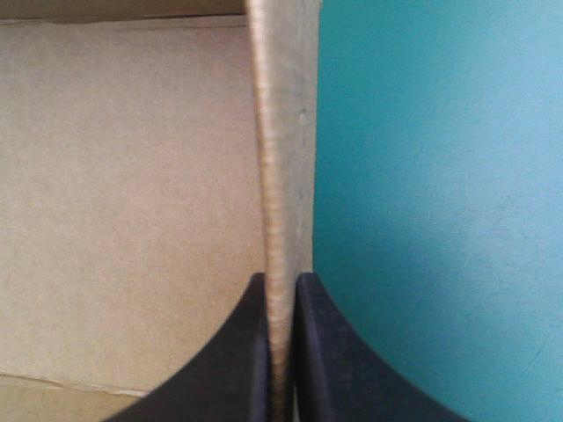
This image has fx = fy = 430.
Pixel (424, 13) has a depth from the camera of 40.5 centimetres.
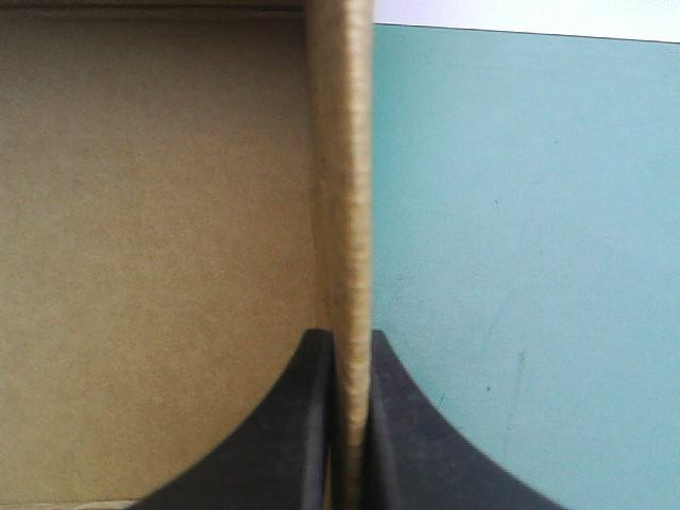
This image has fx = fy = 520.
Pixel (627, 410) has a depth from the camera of 40.1 centimetres.
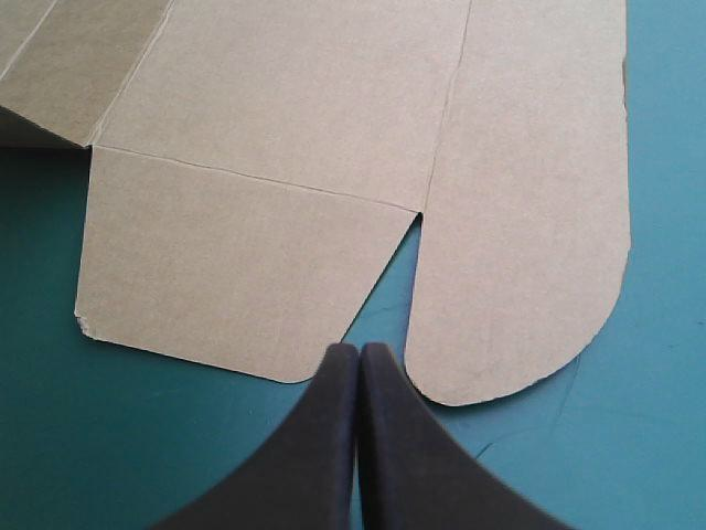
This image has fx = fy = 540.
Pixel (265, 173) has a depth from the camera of 26.1 centimetres.
